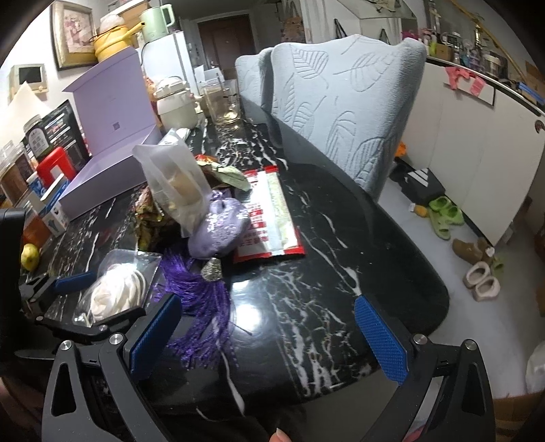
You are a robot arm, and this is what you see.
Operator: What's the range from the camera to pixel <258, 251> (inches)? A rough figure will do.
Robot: 7
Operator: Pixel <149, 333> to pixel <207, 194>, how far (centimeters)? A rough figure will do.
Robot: 13
